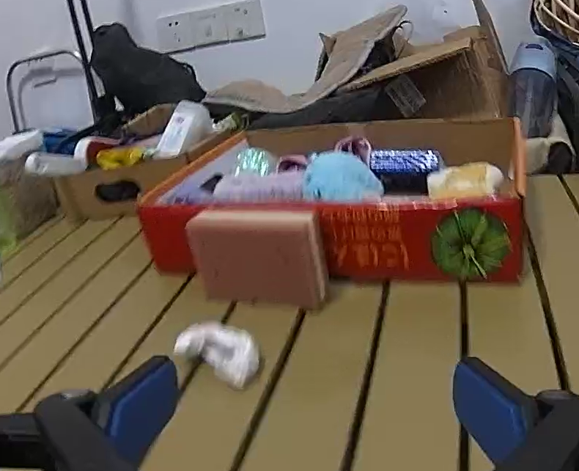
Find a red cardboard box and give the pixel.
<389, 243>
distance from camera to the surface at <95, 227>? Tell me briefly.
The camera depth at the surface at <95, 227> is 64.7 centimetres.
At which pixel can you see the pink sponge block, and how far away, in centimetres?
<261, 254>, 39.1 centimetres
